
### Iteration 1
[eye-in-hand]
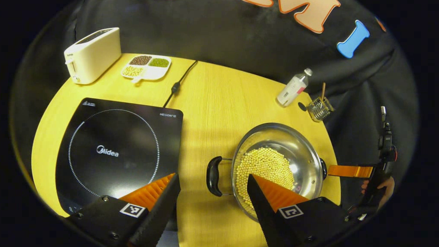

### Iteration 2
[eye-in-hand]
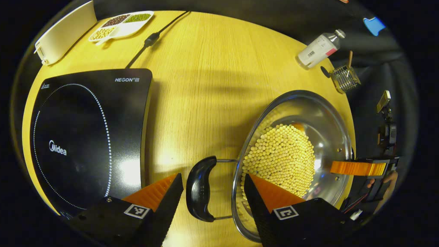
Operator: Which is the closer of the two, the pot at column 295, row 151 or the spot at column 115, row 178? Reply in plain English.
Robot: The spot at column 115, row 178 is the nearer one.
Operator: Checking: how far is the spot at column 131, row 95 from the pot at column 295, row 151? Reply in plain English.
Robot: Around 26.0 cm.
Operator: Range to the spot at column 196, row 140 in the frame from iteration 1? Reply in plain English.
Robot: Approximately 30.7 cm.
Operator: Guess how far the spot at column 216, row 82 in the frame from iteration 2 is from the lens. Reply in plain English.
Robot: It's about 21.4 cm away.
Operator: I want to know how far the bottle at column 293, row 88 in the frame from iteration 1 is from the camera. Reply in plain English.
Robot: About 40.5 cm.
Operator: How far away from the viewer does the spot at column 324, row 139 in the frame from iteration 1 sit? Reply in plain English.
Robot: It's roughly 45.9 cm from the lens.
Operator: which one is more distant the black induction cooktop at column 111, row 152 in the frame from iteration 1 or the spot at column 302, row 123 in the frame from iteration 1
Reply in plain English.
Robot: Probably the spot at column 302, row 123 in the frame from iteration 1.
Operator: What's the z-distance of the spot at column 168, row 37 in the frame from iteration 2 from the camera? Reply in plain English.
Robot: It's 21.6 cm away.
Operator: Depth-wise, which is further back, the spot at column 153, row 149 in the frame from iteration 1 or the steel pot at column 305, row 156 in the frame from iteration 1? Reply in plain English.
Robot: Probably the steel pot at column 305, row 156 in the frame from iteration 1.
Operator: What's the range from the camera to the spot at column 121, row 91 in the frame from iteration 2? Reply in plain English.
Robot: 12.6 cm, roughly.
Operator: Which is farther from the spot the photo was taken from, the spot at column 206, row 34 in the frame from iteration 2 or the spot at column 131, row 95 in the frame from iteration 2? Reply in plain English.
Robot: The spot at column 206, row 34 in the frame from iteration 2 is the farther one.
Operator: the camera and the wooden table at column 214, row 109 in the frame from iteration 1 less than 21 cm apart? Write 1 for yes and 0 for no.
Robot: 0
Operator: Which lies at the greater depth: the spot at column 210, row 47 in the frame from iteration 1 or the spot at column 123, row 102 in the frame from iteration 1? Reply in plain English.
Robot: The spot at column 210, row 47 in the frame from iteration 1, by depth.
